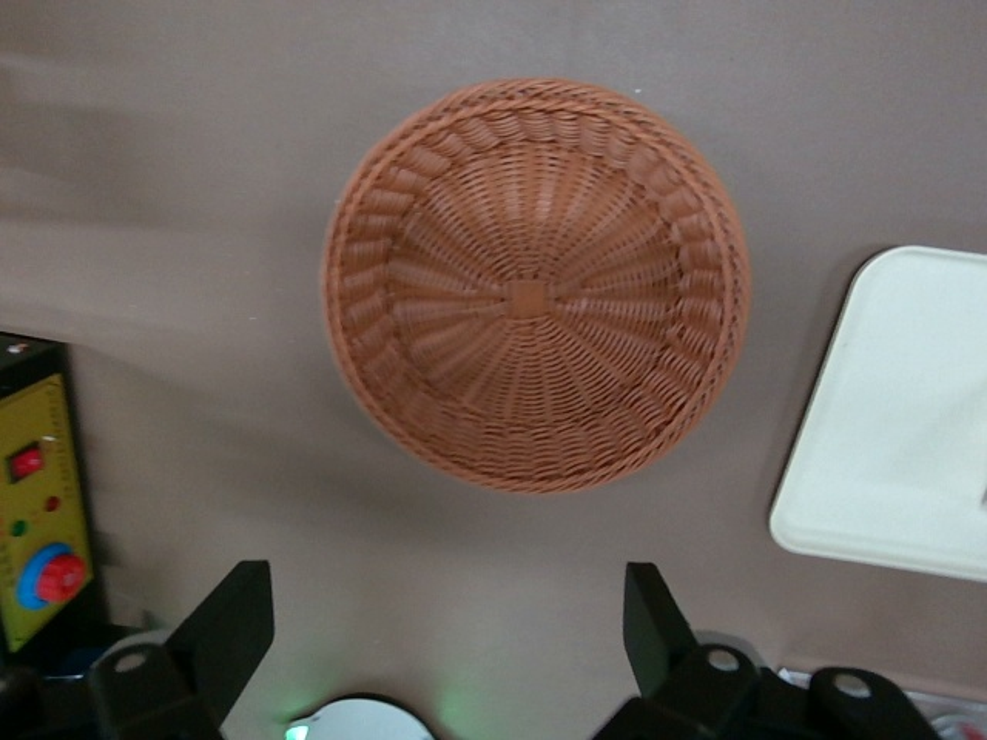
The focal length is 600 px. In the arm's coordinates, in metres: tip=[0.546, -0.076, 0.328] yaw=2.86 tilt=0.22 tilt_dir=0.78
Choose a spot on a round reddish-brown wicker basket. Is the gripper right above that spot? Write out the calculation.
Round reddish-brown wicker basket: at (534, 284)
Spot straight below the gripper: (523, 302)
Error right in the picture ≈ 0.008 m
Error up in the picture ≈ 0.015 m
Picture right, in the arm's axes = (cos(yaw), sin(yaw)) = (cos(2.86), sin(2.86)) = (-0.961, 0.278)
Picture up, in the arm's axes = (-sin(yaw), cos(yaw)) = (-0.278, -0.961)
Move = error right × picture right + error up × picture up = 0.008 × (-0.961, 0.278) + 0.015 × (-0.278, -0.961) = (-0.012, -0.012) m
New position = tip + move = (0.546, -0.076) + (-0.012, -0.012) = (0.534, -0.088) m
Distance to move = √((-0.012)² + (-0.012)²) = 0.017 m
Lined up (within 0.02 m)? 0.017 < 0.02, so yes
